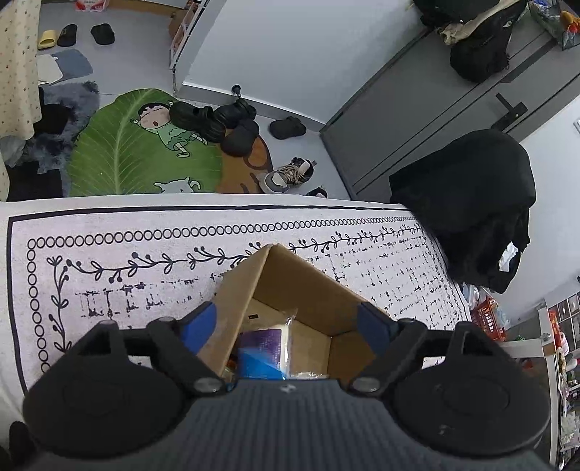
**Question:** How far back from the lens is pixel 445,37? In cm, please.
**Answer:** Roughly 75.5 cm.

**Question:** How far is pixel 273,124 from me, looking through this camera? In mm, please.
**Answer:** The camera is 1269 mm from pixel 273,124.

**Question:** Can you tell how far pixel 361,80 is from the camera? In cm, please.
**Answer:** Somewhere near 125.3 cm.

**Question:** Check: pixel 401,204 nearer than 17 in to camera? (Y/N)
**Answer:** N

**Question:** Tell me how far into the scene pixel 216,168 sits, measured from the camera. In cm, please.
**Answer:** 94.7 cm from the camera.

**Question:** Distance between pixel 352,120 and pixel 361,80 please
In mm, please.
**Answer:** Around 244 mm, point to point.

